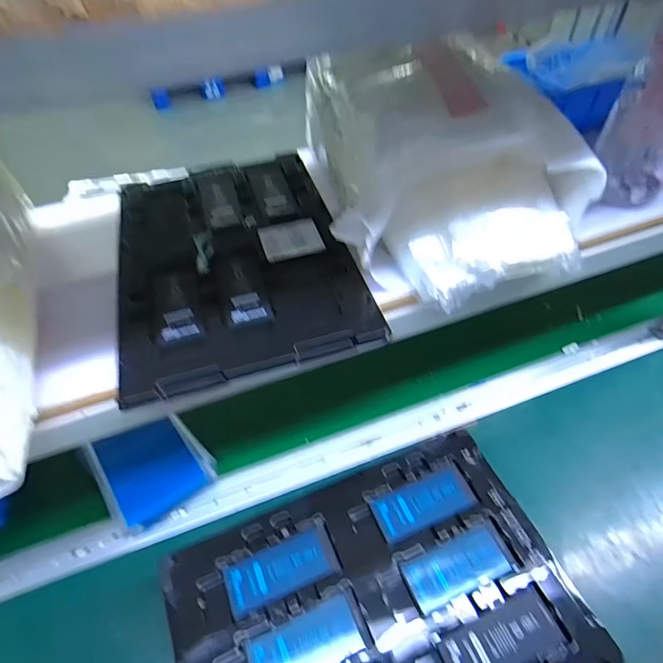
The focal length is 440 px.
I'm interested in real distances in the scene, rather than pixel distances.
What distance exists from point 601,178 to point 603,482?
35.6cm

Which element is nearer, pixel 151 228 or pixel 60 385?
pixel 60 385

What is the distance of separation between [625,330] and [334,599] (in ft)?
1.89

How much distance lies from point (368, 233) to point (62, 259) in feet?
1.03

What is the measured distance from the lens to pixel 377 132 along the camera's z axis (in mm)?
369

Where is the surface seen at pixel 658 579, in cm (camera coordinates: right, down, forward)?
(34.9, 26.6, 46.4)

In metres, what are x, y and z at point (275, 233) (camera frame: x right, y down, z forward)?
(-0.059, -0.103, 0.465)

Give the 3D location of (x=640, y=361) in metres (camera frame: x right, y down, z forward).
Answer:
(0.457, 0.046, 0.650)

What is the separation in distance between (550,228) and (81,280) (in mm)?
451

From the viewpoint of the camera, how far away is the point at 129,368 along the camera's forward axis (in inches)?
14.54

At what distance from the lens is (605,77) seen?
0.55m

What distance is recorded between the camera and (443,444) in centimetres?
46.2

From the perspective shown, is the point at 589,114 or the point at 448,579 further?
the point at 589,114

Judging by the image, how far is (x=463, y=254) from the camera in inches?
15.28

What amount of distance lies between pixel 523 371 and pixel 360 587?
1.263 feet

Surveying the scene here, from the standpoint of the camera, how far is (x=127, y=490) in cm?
49.6

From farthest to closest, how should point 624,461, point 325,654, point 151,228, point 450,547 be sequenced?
point 624,461
point 151,228
point 450,547
point 325,654

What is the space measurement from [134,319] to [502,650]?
1.383ft

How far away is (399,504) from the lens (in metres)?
0.43

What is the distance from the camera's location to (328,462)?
552mm

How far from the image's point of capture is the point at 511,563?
39.5cm

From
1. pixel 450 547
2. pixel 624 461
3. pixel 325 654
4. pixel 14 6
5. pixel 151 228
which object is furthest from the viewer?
pixel 624 461

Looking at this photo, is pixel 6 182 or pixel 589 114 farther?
pixel 589 114
